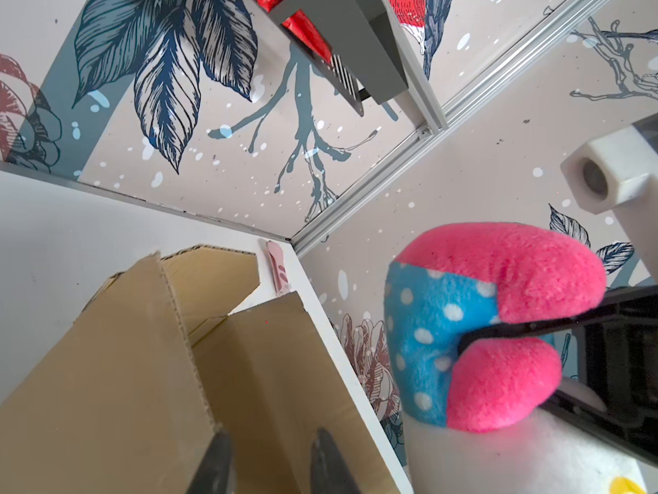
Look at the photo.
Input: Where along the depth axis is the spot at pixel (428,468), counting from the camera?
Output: Approximately 17.8 cm
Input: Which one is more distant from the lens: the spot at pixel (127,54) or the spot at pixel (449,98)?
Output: The spot at pixel (449,98)
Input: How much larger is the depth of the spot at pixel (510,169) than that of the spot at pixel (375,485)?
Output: Approximately 49.7 cm
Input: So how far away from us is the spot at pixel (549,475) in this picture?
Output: Approximately 15.8 cm
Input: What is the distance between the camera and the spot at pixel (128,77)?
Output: Approximately 41.3 cm
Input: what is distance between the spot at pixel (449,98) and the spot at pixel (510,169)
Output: Approximately 18.3 cm
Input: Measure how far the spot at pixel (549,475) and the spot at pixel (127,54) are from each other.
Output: Approximately 49.4 cm
